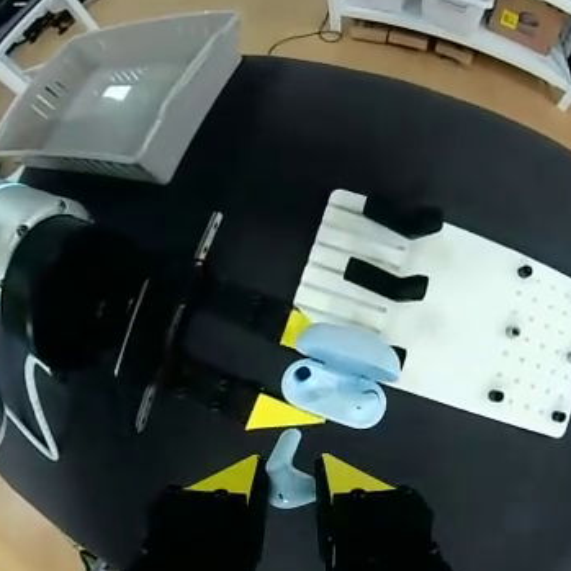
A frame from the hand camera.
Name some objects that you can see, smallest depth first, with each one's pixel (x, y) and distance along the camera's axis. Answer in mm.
- black plastic block: [408, 221], 272 mm
- black plastic block: [359, 272], 274 mm

